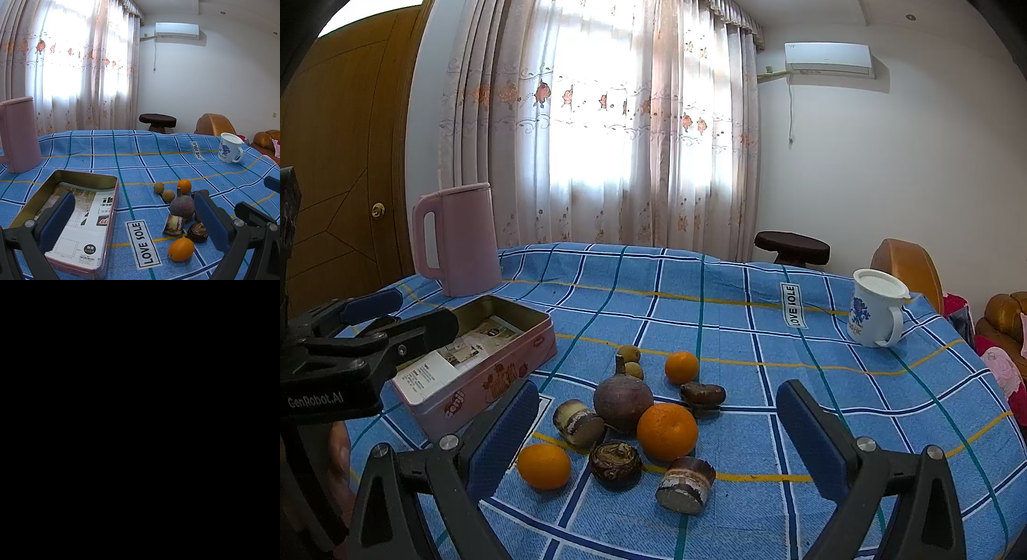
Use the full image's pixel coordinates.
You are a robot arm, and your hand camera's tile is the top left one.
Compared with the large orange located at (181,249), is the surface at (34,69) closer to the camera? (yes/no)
no
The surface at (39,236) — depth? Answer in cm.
It's roughly 5.0 cm from the lens.
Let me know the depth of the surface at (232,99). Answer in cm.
About 215.1 cm from the camera.
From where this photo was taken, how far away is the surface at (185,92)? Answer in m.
It's about 2.414 m away.
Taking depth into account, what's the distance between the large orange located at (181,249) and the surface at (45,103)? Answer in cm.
That's roughly 123.0 cm.
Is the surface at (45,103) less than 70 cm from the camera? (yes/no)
no
